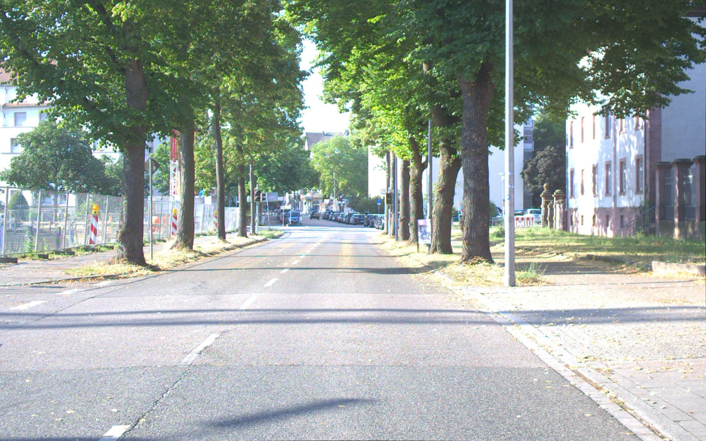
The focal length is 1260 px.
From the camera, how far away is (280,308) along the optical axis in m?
17.3

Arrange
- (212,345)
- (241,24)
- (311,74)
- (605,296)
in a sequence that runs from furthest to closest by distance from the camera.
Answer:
(311,74)
(241,24)
(605,296)
(212,345)

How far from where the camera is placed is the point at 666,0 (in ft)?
88.0

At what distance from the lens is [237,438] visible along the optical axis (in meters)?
7.82

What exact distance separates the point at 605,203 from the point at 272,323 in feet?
209

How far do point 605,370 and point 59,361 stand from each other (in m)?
4.97

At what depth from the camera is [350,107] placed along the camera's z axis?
74.8 meters

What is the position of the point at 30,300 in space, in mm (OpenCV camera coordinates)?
(-5032, 1316, 19819)

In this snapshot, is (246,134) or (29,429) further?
(246,134)

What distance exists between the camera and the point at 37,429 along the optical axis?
26.9 ft

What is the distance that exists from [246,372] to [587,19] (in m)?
19.4

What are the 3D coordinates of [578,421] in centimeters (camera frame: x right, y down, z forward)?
(154, 138, 852)

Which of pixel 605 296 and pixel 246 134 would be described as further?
pixel 246 134

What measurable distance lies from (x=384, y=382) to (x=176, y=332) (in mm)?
4683

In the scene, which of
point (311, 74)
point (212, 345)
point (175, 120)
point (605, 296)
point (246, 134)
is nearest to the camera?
point (212, 345)

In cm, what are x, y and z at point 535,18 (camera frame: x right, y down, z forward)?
(385, -408, 2617)

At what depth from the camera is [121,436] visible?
786 centimetres

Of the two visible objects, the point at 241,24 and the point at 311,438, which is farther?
the point at 241,24

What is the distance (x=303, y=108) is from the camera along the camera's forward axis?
5886 cm

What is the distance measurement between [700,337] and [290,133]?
2325 inches

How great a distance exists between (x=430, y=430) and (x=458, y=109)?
97.6 ft

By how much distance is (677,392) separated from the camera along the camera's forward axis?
31.7 ft

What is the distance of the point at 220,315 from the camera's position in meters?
16.2
